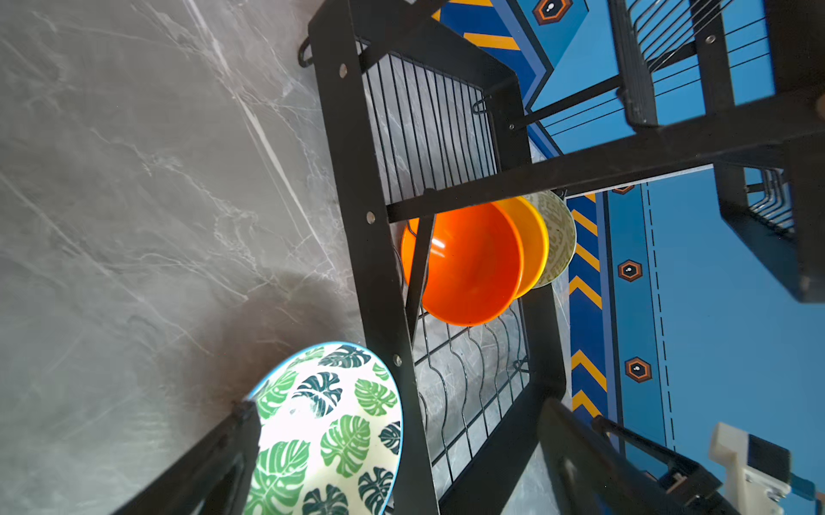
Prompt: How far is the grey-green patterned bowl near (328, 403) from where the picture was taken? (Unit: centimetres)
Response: 21.4 cm.

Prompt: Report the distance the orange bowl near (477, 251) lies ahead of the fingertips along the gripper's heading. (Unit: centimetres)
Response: 17.7 cm.

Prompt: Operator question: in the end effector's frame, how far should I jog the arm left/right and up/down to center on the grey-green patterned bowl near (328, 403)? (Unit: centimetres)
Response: Left by 5.6 cm; down by 10.2 cm.

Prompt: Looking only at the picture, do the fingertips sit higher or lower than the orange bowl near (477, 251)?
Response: Lower.

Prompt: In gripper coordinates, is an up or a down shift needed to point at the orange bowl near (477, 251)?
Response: Down.

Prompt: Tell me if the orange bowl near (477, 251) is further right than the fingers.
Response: Yes.

